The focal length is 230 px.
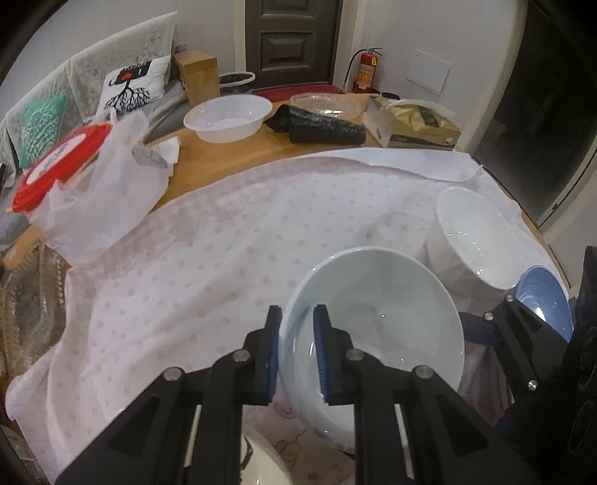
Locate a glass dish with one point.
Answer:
[326, 104]

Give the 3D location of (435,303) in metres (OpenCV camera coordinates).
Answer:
(0.092, 0.034, 0.130)

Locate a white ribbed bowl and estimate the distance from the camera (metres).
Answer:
(470, 238), 0.214 metres

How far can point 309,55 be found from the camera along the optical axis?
142.0 centimetres

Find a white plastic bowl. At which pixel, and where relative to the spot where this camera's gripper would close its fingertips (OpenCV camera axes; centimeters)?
(227, 115), offset (-12.3, -27.6, 20.8)

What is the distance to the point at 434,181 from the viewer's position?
0.930ft

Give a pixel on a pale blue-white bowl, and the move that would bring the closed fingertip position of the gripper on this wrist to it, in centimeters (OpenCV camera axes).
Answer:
(377, 321), offset (5.8, 1.5, 2.4)

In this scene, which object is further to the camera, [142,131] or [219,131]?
[219,131]

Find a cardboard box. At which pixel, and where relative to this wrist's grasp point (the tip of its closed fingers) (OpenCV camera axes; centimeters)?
(421, 127), offset (19.3, -22.9, 14.6)

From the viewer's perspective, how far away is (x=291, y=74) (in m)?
1.514

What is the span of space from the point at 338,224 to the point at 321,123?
15.9 cm

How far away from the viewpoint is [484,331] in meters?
0.106

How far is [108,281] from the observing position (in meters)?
0.177

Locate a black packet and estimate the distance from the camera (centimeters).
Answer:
(321, 127), 28.1 centimeters

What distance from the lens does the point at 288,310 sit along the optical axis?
0.340 feet

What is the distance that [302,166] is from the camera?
265 millimetres

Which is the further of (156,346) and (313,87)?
(313,87)

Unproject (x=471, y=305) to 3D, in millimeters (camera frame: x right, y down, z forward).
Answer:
(184, 56, 185)

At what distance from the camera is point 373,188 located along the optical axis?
26.3 cm

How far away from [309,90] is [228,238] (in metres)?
1.930

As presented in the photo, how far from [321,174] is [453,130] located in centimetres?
26.9

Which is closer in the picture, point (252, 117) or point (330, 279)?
point (330, 279)

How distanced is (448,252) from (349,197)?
0.130 metres
